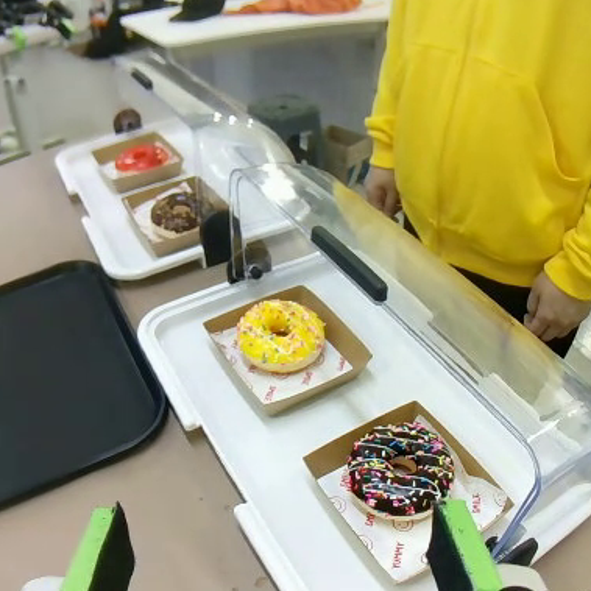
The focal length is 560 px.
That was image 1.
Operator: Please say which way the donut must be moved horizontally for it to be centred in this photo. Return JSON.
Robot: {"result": "left"}
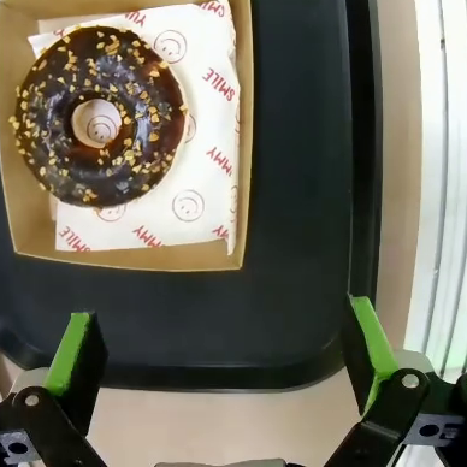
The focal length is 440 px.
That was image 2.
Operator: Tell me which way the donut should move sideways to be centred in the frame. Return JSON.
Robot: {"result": "right"}
